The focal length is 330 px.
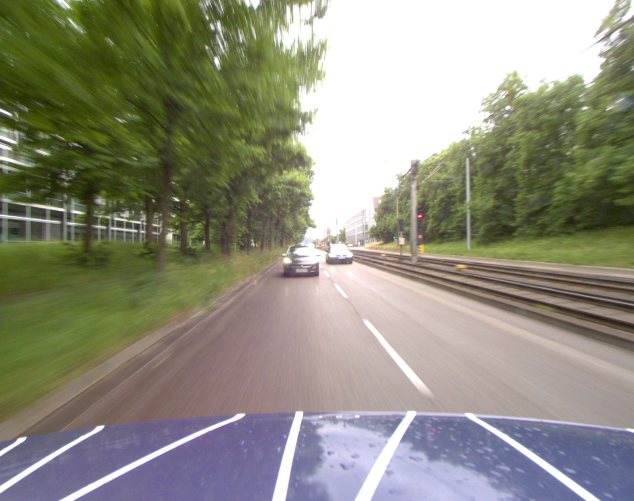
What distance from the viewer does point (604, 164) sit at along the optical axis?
74.5 ft

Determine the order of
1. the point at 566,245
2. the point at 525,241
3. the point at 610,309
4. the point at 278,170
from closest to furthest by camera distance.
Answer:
1. the point at 610,309
2. the point at 278,170
3. the point at 566,245
4. the point at 525,241

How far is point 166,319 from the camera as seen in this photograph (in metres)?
5.82

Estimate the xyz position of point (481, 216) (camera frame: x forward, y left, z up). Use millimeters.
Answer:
(36560, -17565, 3628)

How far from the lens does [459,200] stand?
45.8 metres

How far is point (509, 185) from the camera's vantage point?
35642 mm

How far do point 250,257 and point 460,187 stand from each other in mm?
35304

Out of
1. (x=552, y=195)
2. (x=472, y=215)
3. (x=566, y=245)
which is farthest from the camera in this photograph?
(x=472, y=215)

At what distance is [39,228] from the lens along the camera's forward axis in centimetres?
3169

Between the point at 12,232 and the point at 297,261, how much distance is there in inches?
1413

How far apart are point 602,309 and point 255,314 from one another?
793 cm

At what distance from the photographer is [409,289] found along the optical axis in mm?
11411

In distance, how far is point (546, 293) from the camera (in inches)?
413

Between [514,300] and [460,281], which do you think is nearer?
[514,300]

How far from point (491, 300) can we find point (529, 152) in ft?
91.9

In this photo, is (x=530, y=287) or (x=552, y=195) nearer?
(x=530, y=287)

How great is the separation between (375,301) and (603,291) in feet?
22.5

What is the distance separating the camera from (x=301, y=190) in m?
21.0

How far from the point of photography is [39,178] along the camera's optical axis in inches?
538

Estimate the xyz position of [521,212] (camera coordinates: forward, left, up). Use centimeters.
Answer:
(3330, -1972, 372)

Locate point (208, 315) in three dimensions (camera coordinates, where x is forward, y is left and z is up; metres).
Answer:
(7.32, 2.45, -1.44)

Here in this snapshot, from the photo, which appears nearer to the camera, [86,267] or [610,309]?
[610,309]

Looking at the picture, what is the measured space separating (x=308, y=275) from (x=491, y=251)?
2412 cm
